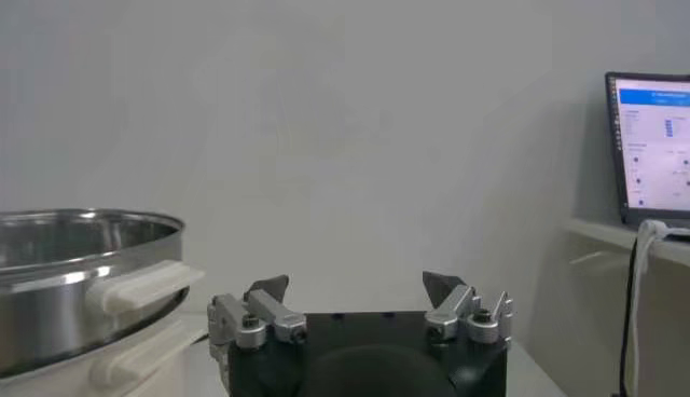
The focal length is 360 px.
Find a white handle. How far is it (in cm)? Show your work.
Location: (125, 292)
Edges: (91, 304), (196, 269)
Apparent size = √((196 − 91)² + (304 − 269)²) = 111 px
Physical size ≈ 8.8 cm
Depth = focal length × physical size ÷ apparent size = 360 × 8.8 ÷ 111 = 28.5 cm
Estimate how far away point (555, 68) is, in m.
0.579
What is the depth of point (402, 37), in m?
0.578
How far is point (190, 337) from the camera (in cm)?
33.0
